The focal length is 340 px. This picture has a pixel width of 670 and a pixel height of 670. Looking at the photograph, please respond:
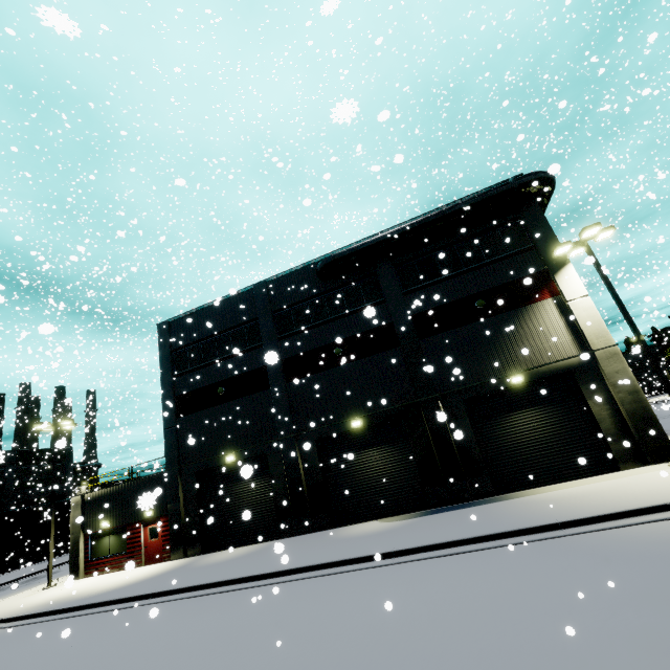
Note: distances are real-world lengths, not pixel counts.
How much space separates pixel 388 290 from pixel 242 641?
1561 centimetres

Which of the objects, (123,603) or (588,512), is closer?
(588,512)

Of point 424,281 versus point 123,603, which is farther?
point 424,281

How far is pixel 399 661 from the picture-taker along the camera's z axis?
228 inches

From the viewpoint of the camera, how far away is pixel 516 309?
16.7 m

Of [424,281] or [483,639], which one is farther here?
[424,281]

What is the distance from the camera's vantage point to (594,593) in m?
6.32

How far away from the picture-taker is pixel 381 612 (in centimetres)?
761

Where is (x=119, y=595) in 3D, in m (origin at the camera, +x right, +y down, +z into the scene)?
(-9.13, 11.04, 14.22)

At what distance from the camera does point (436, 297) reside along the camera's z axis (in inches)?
329

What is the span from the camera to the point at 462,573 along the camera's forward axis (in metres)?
8.62

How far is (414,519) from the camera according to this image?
47.1ft

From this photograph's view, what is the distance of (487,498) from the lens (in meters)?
14.8

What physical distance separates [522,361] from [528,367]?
1.18ft

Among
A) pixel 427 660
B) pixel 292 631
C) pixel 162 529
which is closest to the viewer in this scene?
pixel 427 660

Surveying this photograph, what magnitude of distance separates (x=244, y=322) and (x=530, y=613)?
19275 mm

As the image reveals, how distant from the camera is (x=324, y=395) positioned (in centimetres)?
1883

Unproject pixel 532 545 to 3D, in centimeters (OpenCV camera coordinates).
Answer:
(543, 580, 922)

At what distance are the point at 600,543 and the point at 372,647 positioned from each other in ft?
20.5

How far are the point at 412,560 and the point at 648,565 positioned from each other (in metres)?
5.75

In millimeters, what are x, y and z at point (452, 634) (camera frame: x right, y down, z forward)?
(2156, 5491, 6133)

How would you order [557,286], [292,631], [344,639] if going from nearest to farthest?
[344,639]
[292,631]
[557,286]

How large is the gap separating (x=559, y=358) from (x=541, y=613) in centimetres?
1223
